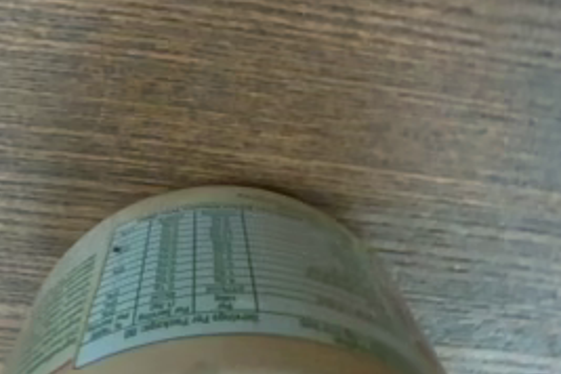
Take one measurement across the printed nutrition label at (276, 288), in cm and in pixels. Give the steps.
Physical span ~ 4.0 cm
Edges: (99, 285), (380, 291)
Apparent span = sqrt((380 - 99)**2 + (291 - 285)**2) = 281 px
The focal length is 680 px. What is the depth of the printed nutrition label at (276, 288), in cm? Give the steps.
Distance = focal length * physical span / apparent span = 680 * 4.0 / 281 = 9.7 cm
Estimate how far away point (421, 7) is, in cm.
11.0
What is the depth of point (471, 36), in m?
0.112
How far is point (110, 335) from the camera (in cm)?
8.1
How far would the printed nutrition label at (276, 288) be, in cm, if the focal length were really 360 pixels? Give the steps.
Distance = focal length * physical span / apparent span = 360 * 4.0 / 281 = 5.1 cm
